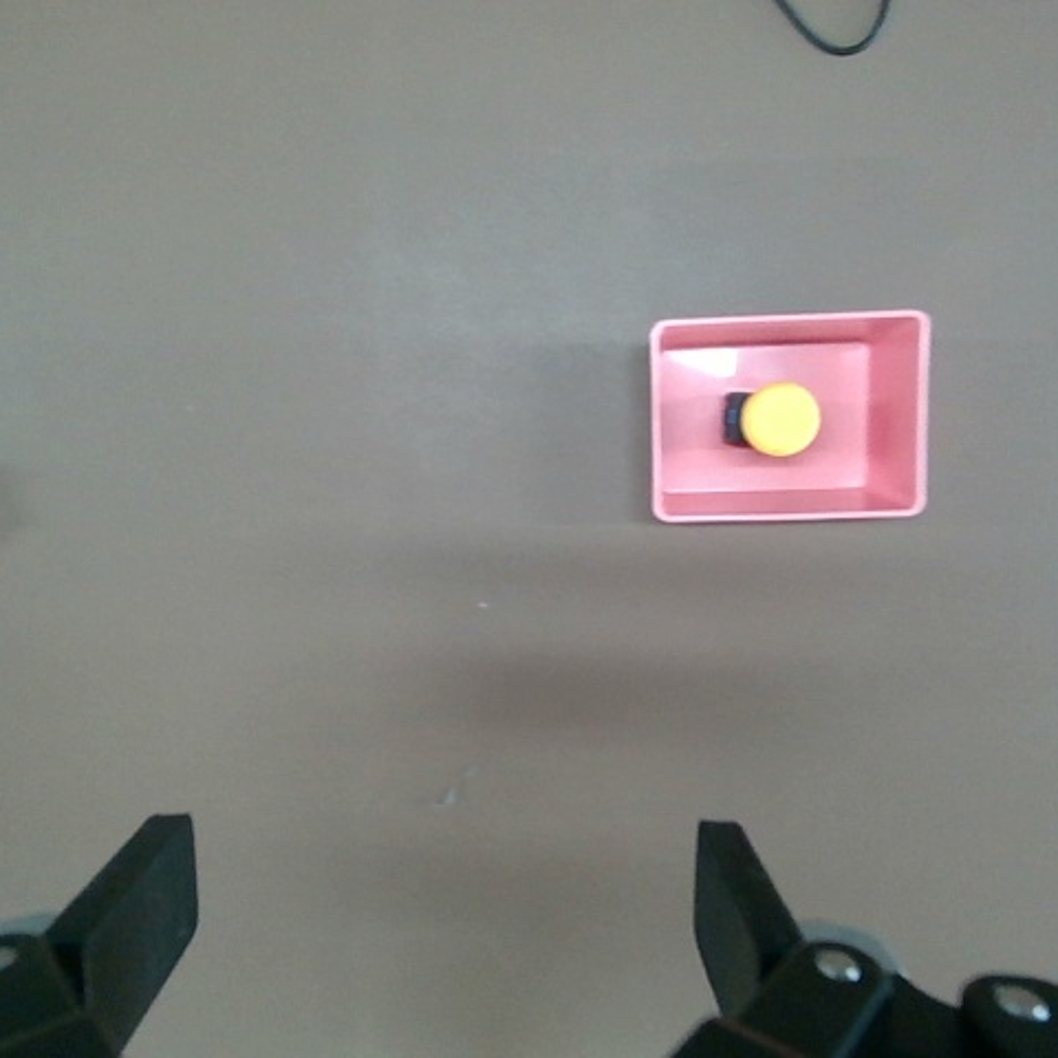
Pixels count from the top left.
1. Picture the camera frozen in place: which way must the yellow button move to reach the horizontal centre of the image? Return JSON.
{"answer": "left"}
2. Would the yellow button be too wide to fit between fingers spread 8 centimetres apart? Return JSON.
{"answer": false}
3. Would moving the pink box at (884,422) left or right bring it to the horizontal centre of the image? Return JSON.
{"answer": "left"}
